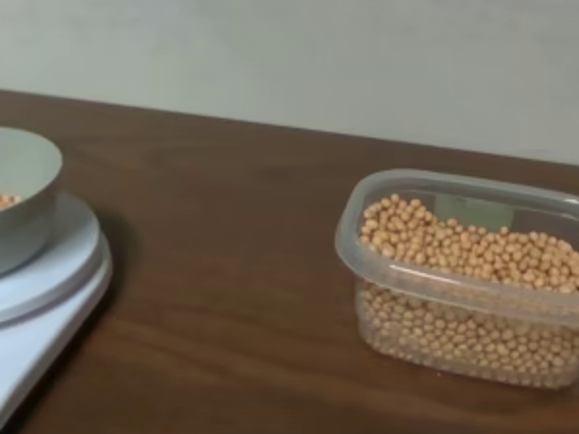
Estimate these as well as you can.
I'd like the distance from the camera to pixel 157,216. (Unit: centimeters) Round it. 48
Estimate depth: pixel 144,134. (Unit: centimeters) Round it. 60
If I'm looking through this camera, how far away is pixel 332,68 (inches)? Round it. 24
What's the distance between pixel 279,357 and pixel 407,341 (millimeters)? 71
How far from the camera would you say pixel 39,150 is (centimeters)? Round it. 38
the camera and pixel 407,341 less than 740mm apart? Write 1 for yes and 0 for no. 1
